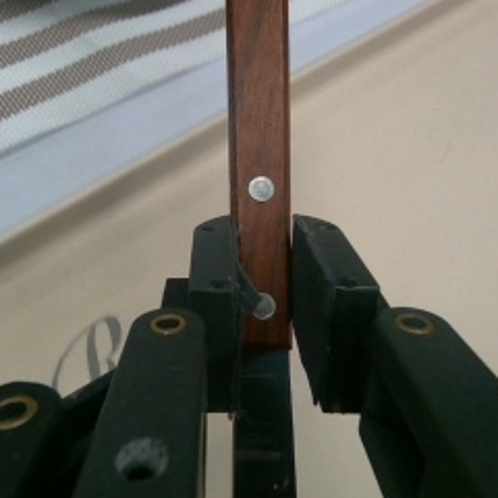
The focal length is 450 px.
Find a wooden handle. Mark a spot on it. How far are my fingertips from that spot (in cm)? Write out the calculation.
Where the fingertips would meet: pixel (258, 257), depth ~ 11.2 cm
Wooden handle: pixel (258, 152), depth ~ 9.8 cm
Ahead = object depth - fingertip depth = 9.8 - 11.2 = -1.4 cm
Right of the fingertips ~ -0.1 cm
Down from the fingertips ~ -2.3 cm
Total distance = sqrt(ahead**2 + right**2 + down**2) = sqrt((-1.4)**2 + (-0.1)**2 + (-2.3)**2) = 2.7 cm
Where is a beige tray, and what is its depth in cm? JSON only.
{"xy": [476, 121], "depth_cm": 21.9}
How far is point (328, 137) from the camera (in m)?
0.195
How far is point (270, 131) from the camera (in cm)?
9.8
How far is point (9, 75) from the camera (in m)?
0.179
